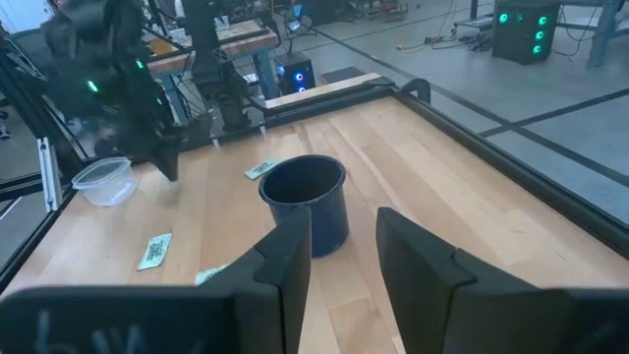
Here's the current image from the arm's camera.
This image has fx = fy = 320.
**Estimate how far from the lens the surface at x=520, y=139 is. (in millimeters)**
2084 mm.

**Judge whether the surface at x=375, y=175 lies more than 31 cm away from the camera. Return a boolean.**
True

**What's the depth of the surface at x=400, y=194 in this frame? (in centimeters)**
Close to 45 cm.

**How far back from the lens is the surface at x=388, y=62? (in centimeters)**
The surface at x=388, y=62 sits about 395 cm away.

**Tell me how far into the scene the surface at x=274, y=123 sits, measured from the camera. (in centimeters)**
73 cm.

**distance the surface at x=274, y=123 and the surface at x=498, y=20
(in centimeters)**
I get 355 cm.

